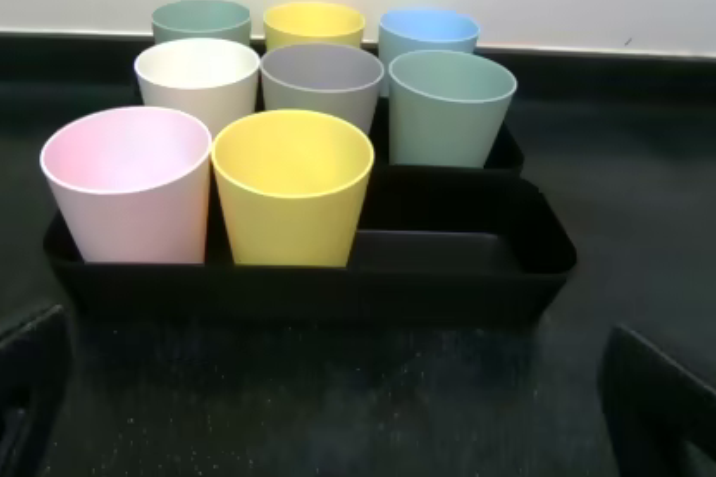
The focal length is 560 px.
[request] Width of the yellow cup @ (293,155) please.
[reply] Somewhere near 2.5 in.
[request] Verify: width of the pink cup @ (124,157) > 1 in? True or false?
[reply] true
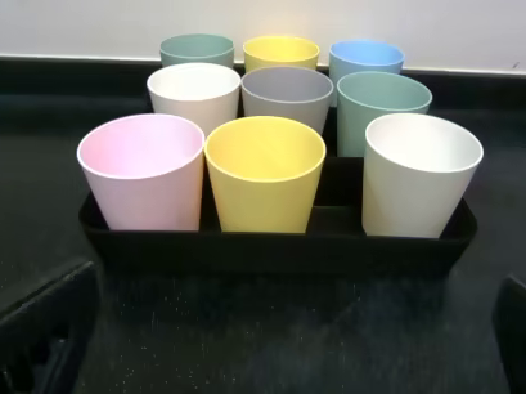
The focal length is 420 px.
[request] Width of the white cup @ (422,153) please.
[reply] Somewhere near 2.5 in.
